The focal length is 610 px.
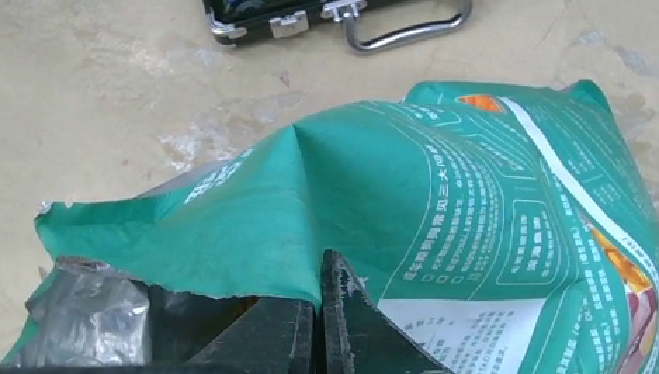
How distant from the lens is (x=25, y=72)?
0.501 metres

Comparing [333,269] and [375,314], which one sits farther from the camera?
[333,269]

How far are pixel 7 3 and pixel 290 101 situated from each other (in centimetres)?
26.3

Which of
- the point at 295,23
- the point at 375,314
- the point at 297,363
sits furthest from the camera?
the point at 295,23

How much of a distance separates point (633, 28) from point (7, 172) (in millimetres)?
511

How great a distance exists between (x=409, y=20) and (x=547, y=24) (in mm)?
110

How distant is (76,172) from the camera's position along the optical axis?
0.477m

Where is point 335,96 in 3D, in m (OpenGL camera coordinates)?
(0.004, 0.071, -0.484)

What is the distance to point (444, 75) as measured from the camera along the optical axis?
1.589 feet

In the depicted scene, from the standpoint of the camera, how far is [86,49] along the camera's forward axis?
504 millimetres

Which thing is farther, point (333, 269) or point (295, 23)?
point (295, 23)

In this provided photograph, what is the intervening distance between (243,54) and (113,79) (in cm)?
10.9

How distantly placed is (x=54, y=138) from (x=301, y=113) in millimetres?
199

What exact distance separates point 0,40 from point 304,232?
0.493 meters

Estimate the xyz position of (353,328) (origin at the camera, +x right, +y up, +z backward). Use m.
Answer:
(0.004, -0.023, -0.098)

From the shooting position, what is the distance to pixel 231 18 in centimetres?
46.5

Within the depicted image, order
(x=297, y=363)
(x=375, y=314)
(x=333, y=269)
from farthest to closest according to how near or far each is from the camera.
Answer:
(x=333, y=269)
(x=375, y=314)
(x=297, y=363)

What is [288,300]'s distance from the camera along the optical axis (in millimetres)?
112

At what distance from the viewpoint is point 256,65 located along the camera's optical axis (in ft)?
1.620

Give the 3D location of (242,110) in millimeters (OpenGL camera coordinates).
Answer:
(-69, 61, -484)

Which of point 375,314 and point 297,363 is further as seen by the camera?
point 375,314

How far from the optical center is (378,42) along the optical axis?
1.591 feet

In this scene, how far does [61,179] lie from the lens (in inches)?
18.75
